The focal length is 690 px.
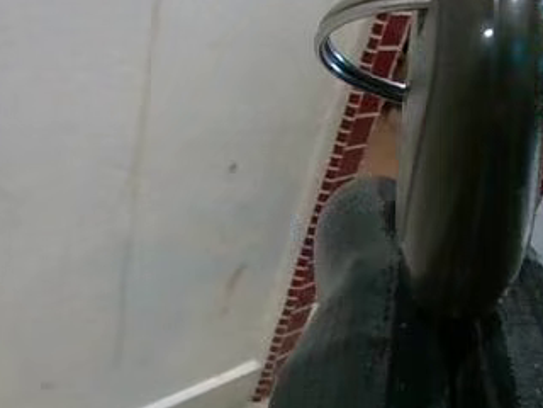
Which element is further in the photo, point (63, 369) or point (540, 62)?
point (63, 369)

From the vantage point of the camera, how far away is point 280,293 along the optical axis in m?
1.10

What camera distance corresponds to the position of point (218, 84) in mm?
815

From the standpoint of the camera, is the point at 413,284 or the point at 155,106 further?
the point at 155,106

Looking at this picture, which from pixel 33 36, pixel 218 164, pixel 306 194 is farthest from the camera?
pixel 306 194

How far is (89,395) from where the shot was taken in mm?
954

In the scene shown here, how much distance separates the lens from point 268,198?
98.0 cm

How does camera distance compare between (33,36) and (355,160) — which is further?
(355,160)

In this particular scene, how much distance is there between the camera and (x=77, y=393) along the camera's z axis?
0.94 meters

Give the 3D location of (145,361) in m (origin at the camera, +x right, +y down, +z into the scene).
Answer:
(-0.170, 0.217, 0.989)

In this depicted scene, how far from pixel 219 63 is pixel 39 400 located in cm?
47.1

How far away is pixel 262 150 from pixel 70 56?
0.30 m

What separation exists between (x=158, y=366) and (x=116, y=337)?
0.11 meters

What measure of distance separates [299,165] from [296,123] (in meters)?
0.08

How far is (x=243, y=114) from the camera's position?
86.5cm

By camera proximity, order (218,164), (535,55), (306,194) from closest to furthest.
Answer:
1. (535,55)
2. (218,164)
3. (306,194)

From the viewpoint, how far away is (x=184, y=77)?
0.78 m

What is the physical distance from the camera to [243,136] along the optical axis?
88.5 cm

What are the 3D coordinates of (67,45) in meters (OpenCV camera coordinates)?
(-0.189, -0.149, 0.675)

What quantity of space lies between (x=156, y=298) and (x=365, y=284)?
0.89 metres

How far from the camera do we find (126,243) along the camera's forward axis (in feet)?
2.81

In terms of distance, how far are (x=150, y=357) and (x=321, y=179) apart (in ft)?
1.13

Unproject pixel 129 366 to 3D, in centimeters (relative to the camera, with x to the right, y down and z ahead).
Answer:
(-18.7, 22.0, 97.5)
